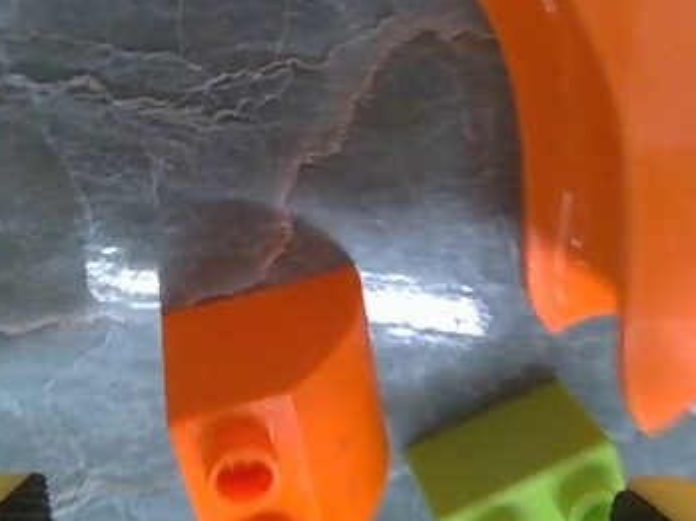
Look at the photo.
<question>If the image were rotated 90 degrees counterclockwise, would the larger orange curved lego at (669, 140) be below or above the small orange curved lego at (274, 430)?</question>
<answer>Above</answer>
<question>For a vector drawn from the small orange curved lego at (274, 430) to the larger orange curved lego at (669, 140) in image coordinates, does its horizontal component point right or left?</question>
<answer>Right</answer>
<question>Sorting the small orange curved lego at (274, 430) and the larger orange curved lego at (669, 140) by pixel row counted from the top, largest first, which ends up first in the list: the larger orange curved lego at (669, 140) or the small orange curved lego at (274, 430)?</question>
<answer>The small orange curved lego</answer>
